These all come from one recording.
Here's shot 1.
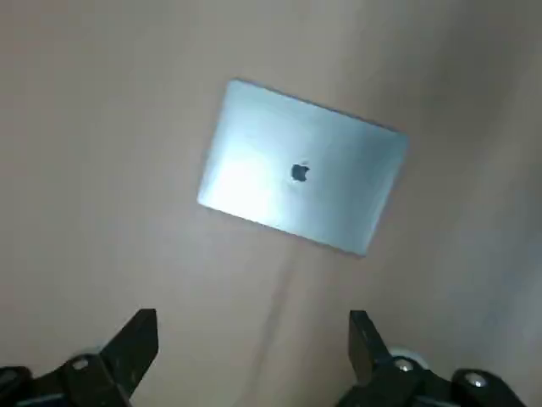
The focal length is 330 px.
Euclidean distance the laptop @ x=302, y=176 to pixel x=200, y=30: 28 centimetres
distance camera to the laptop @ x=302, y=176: 55 centimetres
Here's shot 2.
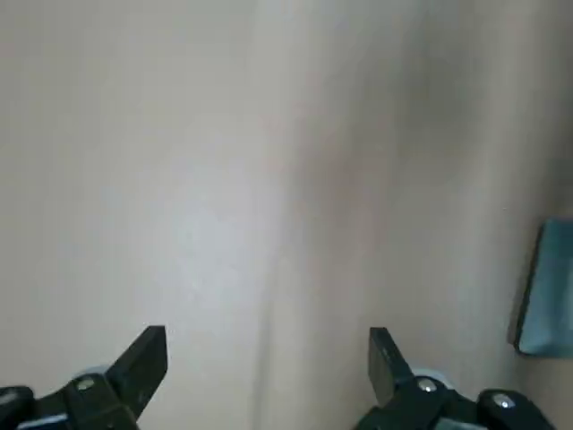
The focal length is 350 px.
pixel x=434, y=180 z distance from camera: 51 centimetres
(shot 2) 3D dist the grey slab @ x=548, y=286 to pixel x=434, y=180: 24 centimetres
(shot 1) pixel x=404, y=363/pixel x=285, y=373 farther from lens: pixel x=285, y=373
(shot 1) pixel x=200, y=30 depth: 52 centimetres
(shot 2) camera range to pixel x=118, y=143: 49 centimetres
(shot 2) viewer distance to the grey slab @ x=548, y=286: 53 centimetres
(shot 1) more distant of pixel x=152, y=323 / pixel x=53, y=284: pixel x=53, y=284
